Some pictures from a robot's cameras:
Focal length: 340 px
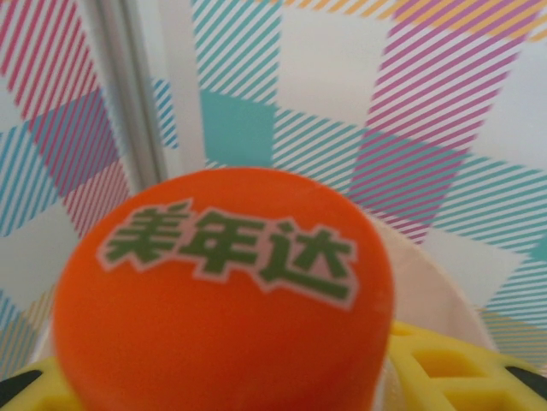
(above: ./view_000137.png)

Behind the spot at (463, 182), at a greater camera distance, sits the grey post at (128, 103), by 70 mm.
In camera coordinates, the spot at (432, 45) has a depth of 244 mm.
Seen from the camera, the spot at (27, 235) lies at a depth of 321 mm.
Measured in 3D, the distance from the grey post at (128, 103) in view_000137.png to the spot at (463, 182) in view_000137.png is 346 mm.
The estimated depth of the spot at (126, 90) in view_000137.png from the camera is 355 mm.
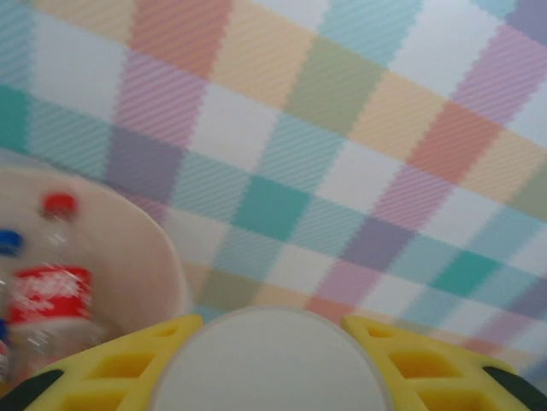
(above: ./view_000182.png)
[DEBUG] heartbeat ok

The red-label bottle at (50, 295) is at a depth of 283 mm.
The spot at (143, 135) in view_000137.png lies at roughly 394 mm from the camera.
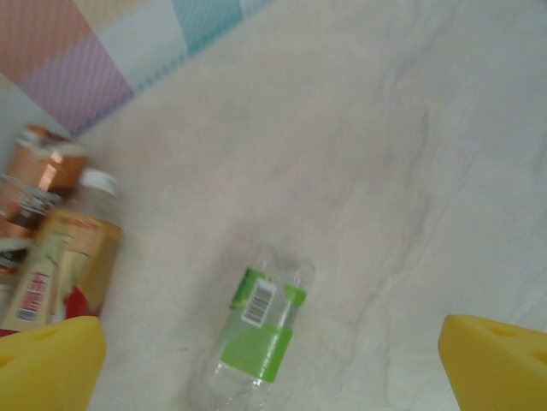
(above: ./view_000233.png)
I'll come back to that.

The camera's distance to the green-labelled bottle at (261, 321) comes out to 256 mm.
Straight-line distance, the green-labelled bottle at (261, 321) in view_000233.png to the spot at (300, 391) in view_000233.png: 89 mm.
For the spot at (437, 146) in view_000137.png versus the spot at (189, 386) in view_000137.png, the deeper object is the spot at (437, 146) in view_000137.png.
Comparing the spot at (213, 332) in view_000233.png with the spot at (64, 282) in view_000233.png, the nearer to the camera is the spot at (64, 282) in view_000233.png.
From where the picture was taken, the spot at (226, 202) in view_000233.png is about 347 mm away.
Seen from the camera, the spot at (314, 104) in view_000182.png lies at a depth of 386 mm.
